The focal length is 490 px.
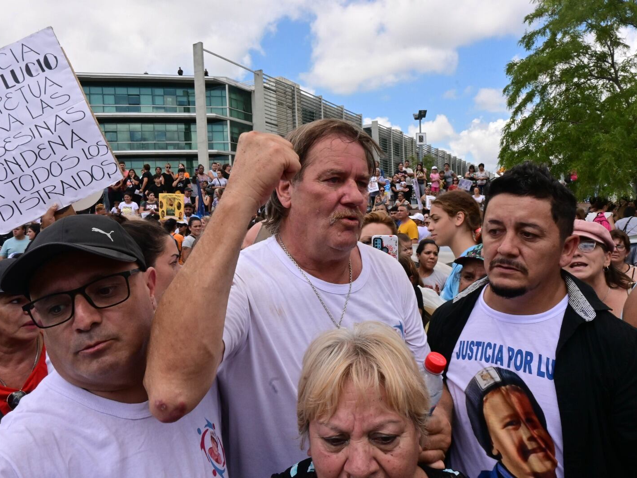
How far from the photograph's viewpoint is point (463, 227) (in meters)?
4.84

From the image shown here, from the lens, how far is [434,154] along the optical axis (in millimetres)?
65810

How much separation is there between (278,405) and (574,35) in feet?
61.2

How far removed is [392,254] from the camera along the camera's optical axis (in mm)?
3188

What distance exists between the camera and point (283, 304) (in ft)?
6.14

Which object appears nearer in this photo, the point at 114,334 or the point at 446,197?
the point at 114,334

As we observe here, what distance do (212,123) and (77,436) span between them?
184 ft

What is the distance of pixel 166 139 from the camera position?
56730 millimetres

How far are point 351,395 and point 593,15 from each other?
60.7 feet

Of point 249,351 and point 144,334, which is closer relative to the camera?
point 144,334

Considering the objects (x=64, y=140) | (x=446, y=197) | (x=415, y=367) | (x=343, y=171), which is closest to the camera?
(x=415, y=367)

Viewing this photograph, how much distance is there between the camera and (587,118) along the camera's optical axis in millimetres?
16653

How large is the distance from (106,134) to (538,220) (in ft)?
190

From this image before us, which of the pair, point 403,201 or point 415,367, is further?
point 403,201

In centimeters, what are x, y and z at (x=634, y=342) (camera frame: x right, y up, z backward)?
(116, -38, -185)

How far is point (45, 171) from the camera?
2.84 m

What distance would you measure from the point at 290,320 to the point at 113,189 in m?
20.2

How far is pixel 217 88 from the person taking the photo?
2128 inches

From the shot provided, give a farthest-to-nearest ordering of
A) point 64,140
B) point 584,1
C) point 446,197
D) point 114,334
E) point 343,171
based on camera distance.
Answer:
point 584,1 > point 446,197 > point 64,140 > point 343,171 > point 114,334

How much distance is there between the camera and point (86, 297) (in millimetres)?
1368

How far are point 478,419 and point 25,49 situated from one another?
10.3 feet

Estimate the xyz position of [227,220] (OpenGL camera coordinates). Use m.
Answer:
(-0.24, 0.05, -1.32)

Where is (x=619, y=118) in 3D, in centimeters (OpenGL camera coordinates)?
(938, 375, -1565)
